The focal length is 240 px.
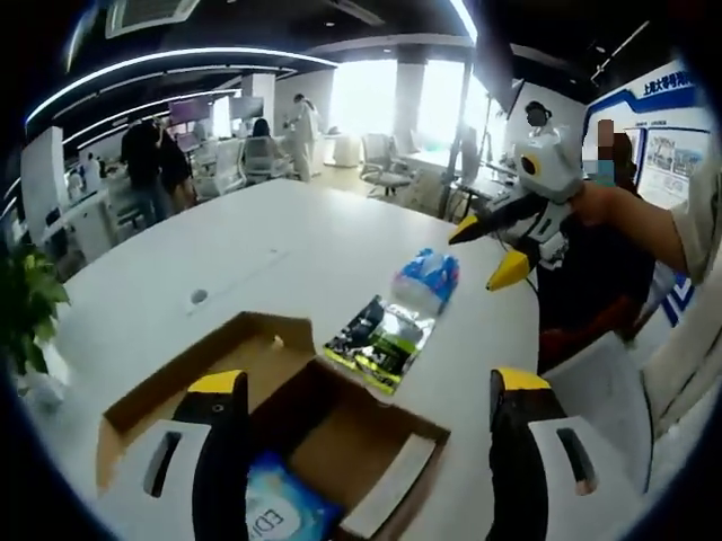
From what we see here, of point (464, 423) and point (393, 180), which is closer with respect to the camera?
point (464, 423)

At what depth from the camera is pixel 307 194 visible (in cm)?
89.1

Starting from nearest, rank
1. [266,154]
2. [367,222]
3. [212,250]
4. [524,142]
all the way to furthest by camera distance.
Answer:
[524,142] < [212,250] < [367,222] < [266,154]

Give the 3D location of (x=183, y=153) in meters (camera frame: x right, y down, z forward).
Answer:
(-2.007, -1.236, 1.749)

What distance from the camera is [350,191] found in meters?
3.35

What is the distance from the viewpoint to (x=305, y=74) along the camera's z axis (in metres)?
4.19

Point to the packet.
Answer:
(381, 335)

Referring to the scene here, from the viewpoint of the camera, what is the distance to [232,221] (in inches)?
26.00

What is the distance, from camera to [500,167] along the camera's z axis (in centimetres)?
148.1

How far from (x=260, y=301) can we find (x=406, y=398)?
29.6 cm

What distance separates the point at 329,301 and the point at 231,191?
234.9 cm

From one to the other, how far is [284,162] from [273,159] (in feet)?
1.66

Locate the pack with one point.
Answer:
[276,513]

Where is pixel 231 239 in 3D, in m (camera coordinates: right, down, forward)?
(-0.375, -0.079, 0.567)

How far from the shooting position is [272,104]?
4583 mm

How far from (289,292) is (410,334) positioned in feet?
0.76

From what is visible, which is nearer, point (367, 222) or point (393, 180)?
point (367, 222)

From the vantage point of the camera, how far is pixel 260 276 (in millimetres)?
454

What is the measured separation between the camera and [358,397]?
213 mm

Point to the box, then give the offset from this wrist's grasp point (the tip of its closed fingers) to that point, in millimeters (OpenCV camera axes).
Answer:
(434, 428), offset (60, 91, 46)
